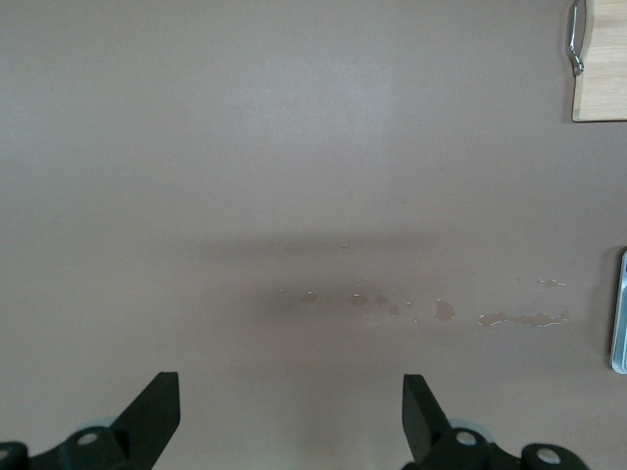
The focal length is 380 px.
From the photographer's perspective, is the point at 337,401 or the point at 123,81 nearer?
the point at 123,81

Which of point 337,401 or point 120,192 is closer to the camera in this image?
point 120,192

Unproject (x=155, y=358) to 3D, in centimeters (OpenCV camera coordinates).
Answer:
(-25.9, 19.2, 60.6)

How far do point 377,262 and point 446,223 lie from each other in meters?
0.12

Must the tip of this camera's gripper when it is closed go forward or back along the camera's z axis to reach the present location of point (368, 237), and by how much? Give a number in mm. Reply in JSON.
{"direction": "forward", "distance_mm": 397}

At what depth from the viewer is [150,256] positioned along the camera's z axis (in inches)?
22.47

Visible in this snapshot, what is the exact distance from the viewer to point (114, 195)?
0.55 m

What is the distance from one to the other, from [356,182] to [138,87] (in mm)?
330

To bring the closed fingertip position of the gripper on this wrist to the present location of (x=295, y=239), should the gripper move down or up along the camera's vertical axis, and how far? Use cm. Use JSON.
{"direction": "up", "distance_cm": 6.2}

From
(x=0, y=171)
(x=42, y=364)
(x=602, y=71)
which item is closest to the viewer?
(x=602, y=71)

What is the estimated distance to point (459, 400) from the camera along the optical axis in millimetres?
616

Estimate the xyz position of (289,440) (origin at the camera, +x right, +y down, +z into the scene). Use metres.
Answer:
(-0.045, 0.338, 0.634)

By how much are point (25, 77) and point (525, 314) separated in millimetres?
803

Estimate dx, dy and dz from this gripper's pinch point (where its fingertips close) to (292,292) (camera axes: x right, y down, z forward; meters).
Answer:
(-0.026, 0.019, 0.416)

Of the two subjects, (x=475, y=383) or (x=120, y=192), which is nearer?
(x=120, y=192)

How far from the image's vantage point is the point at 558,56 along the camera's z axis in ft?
1.66

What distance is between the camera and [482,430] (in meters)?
0.63

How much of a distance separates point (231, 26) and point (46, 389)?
0.64m

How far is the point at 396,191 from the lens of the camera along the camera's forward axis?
1.795 feet

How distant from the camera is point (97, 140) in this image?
1.760 ft

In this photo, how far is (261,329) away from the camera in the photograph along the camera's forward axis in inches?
23.38

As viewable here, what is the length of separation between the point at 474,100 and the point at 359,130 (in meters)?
0.16

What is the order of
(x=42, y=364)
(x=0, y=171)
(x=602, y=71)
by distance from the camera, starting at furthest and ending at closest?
(x=42, y=364) > (x=0, y=171) > (x=602, y=71)

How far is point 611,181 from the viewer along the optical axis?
541mm

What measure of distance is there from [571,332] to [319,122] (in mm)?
505

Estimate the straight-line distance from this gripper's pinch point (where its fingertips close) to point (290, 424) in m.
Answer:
0.53

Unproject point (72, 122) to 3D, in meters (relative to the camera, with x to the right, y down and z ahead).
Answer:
(-0.344, -0.165, 0.532)
